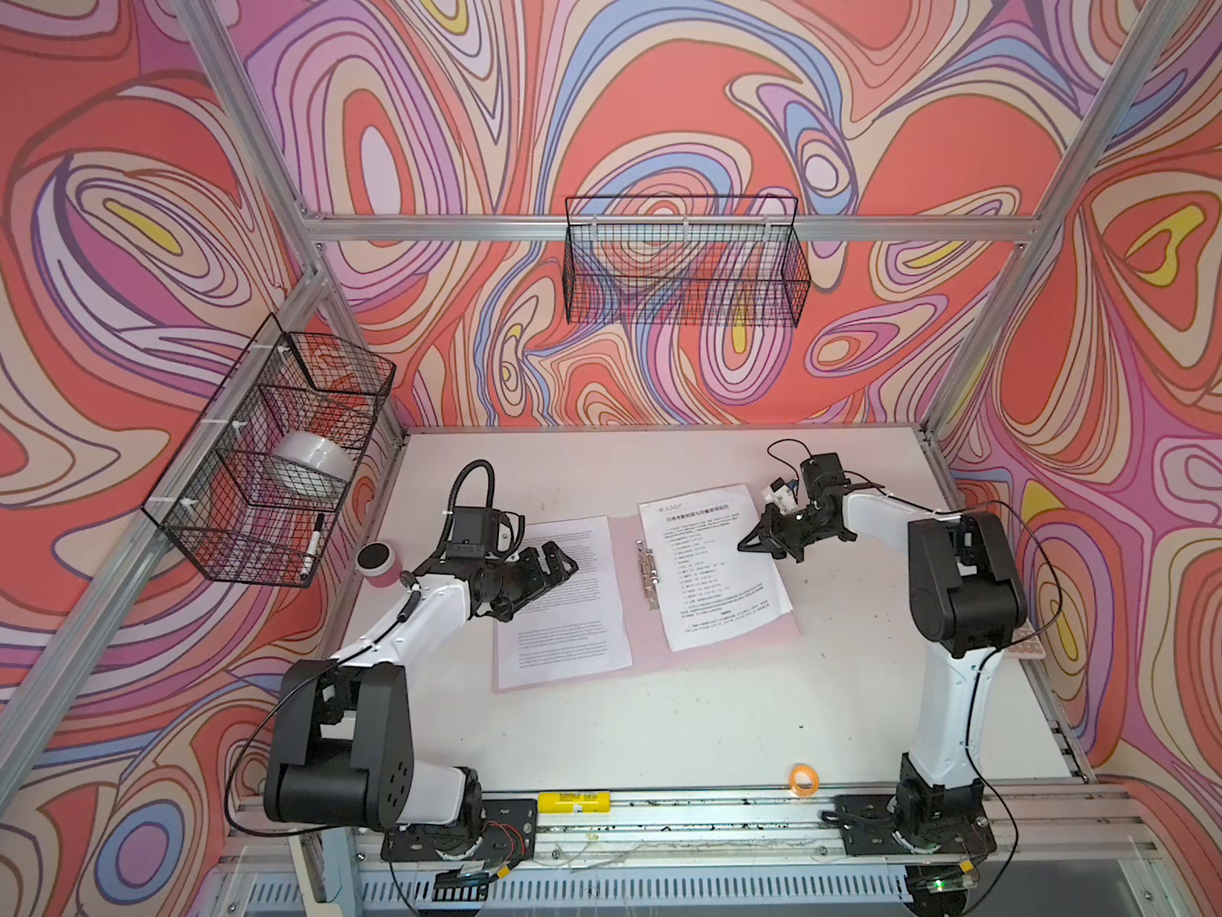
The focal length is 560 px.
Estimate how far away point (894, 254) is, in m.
1.00
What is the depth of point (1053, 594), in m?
0.91
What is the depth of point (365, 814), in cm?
42.4
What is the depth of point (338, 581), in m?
1.03
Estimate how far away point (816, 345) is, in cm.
113.8
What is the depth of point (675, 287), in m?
1.04
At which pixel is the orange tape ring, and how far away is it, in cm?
(800, 770), 79.1 cm
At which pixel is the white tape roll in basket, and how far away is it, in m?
(315, 464), 0.737 m
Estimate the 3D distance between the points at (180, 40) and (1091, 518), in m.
1.39
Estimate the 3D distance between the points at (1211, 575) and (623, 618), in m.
0.76
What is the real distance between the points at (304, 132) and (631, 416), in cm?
74.0
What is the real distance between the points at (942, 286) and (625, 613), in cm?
83.3
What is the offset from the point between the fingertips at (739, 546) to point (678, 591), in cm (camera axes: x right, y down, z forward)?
-11.1, 7.4, -2.8
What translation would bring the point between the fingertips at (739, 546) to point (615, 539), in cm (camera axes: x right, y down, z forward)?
-22.3, -1.1, 3.2
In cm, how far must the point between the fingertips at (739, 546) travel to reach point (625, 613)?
23.6
